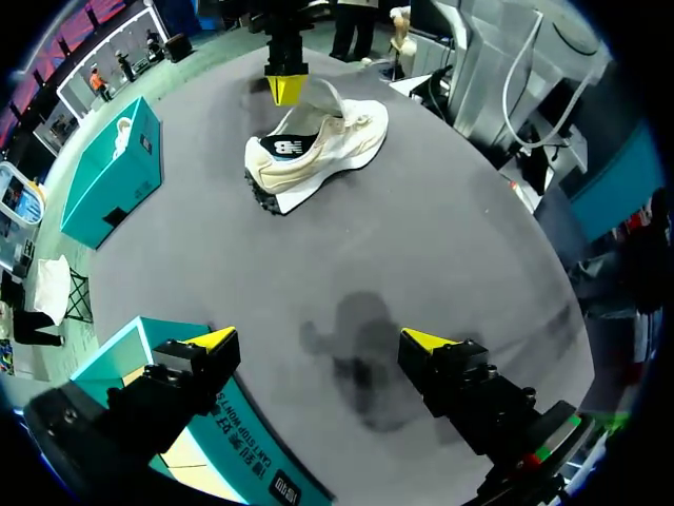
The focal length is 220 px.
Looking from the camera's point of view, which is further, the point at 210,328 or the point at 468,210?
the point at 468,210

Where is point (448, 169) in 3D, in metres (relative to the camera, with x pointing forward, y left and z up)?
(0.358, -0.223, 0.157)

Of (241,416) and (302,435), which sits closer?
(241,416)

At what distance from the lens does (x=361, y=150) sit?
332mm

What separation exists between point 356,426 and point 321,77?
766 mm

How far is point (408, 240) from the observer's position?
0.317 meters

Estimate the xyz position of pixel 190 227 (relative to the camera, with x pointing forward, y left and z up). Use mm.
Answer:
(347, 254, 46)

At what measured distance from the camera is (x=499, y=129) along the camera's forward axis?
51.2 cm

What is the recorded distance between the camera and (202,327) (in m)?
0.270

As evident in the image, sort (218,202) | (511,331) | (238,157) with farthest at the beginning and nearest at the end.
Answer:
(238,157)
(218,202)
(511,331)

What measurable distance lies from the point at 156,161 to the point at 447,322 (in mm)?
687

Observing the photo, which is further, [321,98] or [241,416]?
[321,98]

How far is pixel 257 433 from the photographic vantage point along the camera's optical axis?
207 millimetres

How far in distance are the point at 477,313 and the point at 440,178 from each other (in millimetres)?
239

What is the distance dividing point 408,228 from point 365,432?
0.308 m

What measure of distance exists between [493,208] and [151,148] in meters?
0.778

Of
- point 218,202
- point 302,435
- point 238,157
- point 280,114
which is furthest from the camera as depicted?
point 280,114

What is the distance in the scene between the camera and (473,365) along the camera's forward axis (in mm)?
62

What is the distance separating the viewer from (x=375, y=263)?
30.9 cm

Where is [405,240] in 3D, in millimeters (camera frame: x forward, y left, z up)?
(317, -113, 17)

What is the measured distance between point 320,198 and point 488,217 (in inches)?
11.79

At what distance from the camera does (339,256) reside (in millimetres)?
315

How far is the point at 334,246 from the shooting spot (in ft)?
1.051
